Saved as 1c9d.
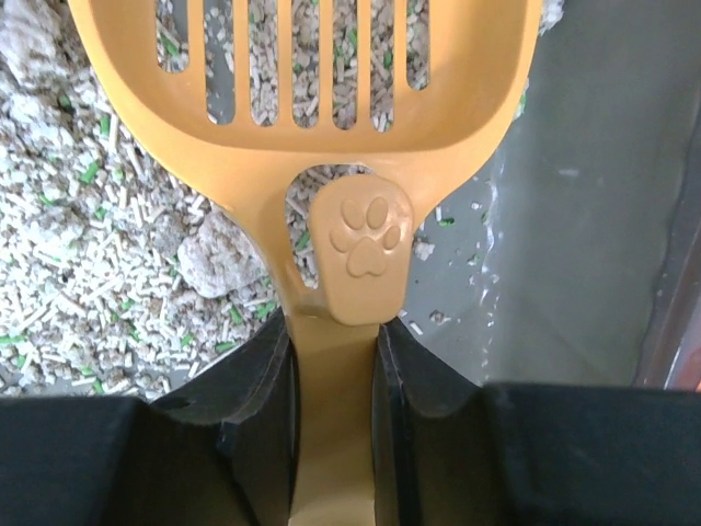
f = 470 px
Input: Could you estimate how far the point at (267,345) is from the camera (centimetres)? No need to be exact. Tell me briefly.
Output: I'd say 11 centimeters.
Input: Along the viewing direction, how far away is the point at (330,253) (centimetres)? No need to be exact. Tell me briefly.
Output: The camera is 10 centimeters from the point at (330,253).
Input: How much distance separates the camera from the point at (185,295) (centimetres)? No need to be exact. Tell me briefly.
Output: Somewhere near 15 centimeters.
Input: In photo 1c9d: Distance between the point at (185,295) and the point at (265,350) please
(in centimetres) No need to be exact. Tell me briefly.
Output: approx 6 centimeters
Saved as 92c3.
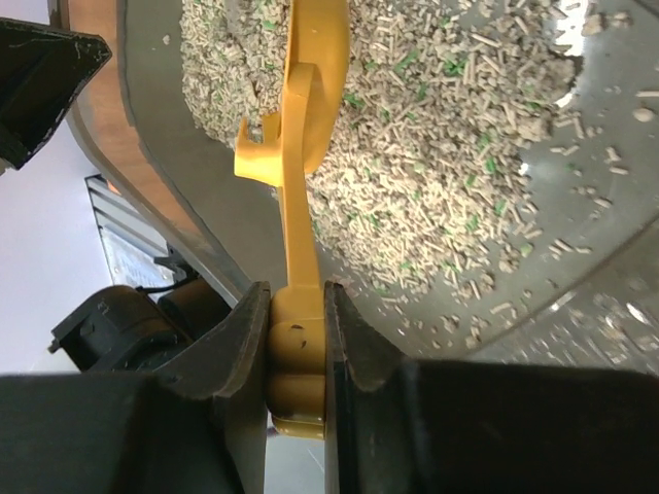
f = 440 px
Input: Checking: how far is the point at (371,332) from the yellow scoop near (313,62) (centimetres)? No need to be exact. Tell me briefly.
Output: 13 centimeters
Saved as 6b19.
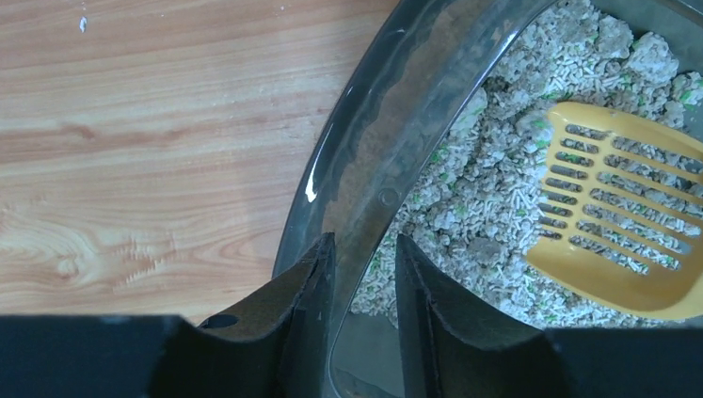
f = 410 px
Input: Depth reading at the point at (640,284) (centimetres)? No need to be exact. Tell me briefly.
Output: About 24 centimeters from the camera.
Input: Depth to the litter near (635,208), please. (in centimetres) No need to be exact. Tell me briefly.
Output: Roughly 25 centimeters.
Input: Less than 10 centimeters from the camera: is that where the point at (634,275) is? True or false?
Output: False
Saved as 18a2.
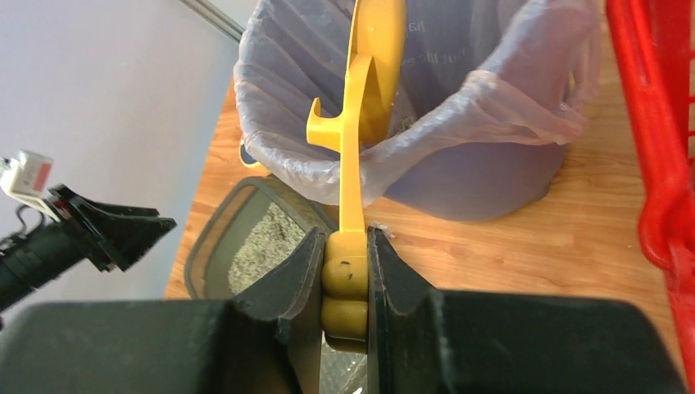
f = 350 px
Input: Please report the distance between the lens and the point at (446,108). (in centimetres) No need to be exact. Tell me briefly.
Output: Somewhere near 17 centimeters.
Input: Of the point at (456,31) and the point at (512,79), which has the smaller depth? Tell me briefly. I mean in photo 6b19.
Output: The point at (456,31) is closest.
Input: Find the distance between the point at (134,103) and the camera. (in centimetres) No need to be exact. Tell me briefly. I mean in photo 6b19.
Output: Approximately 25 centimeters.
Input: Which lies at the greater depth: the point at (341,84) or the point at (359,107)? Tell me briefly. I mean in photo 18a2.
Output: The point at (341,84) is more distant.
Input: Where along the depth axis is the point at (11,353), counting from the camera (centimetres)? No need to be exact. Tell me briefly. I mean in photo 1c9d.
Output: It's 15 centimeters away.
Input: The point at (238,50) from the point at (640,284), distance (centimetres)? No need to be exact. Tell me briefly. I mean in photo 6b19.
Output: About 28 centimeters, straight-line.
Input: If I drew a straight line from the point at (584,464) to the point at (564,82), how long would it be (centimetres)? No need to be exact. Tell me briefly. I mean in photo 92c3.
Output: I get 18 centimeters.
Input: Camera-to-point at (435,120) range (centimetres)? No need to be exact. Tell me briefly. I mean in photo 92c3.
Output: Somewhere near 22 centimeters.
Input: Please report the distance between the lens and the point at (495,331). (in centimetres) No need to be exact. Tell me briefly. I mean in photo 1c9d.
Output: It's about 19 centimeters away.
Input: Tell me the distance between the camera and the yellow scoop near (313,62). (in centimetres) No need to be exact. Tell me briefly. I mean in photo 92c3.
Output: Roughly 18 centimeters from the viewpoint.
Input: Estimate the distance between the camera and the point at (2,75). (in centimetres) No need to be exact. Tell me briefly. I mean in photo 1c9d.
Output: Its depth is about 11 centimeters.
